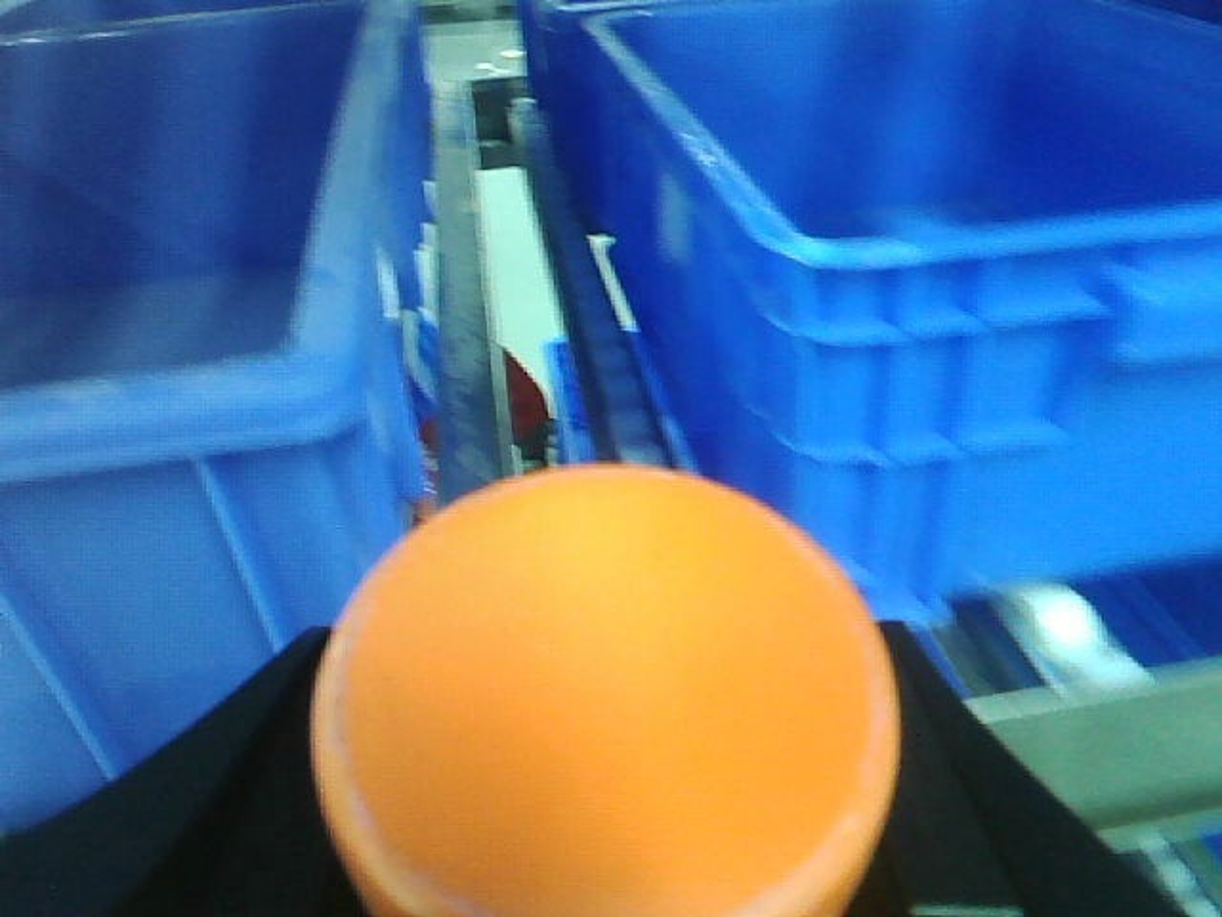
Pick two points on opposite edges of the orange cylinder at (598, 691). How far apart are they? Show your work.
Actual size ≈ 5.1 cm
Opposite edges: (316, 691), (894, 691)
Size in pixels = 894 - 316 = 578 px
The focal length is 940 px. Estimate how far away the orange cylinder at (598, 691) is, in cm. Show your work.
Depth = focal length * actual size / size in pixels = 940 * 5.1 / 578 = 8.3 cm
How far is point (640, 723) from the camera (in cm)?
7.8
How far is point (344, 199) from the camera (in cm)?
31.6
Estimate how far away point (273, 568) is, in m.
0.268
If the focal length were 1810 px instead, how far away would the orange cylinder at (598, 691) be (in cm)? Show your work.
Depth = focal length * actual size / size in pixels = 1810 * 5.1 / 578 = 16.0 cm
